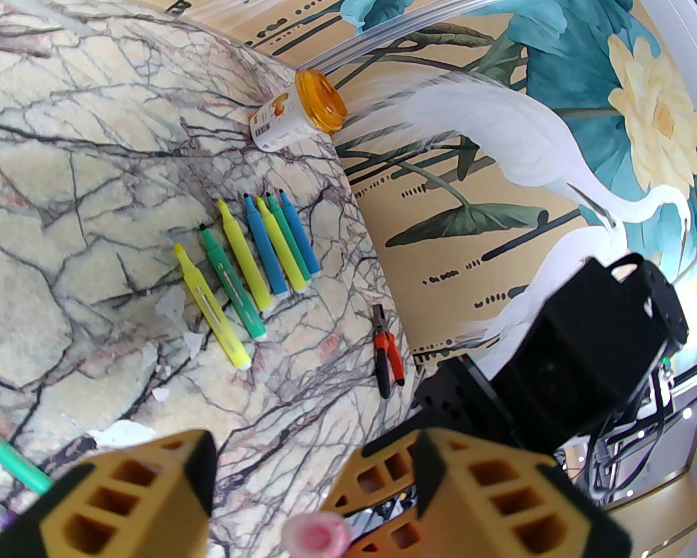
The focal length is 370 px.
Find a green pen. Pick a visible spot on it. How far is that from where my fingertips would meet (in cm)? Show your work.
Where the fingertips would meet: at (297, 435), depth ≈ 9.2 cm
Green pen: at (231, 281), depth ≈ 32.8 cm
Ahead = object depth - fingertip depth = 32.8 - 9.2 = 23.6 cm
Right of the fingertips ≈ -7.3 cm
Down from the fingertips ≈ -3.3 cm
Straight-line distance = √(ahead² + right² + down²) = √(23.6² + (-7.3)² + (-3.3)²) = 24.9 cm
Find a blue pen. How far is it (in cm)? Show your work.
Location: (274, 274)
Edges: (245, 194), (281, 293)
Span in the image = √((281 - 245)² + (293 - 194)²) = 105 px
Actual span ≈ 11.6 cm
Distance = focal length × actual span / span in the image = 370 × 11.6 / 105 = 40.9 cm
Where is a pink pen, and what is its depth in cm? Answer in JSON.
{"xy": [323, 533], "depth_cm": 9.3}
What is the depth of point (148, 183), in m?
0.287
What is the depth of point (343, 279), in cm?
56.0
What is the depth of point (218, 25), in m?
0.481
